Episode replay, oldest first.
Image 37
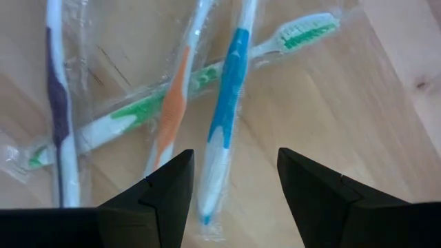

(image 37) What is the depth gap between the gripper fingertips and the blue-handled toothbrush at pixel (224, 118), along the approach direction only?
2 cm

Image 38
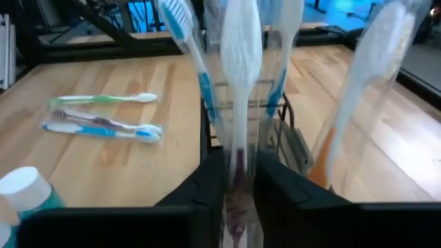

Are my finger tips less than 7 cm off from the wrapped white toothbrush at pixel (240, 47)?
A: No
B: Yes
B: Yes

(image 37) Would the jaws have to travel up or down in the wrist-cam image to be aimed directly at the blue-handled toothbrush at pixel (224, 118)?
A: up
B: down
A: up

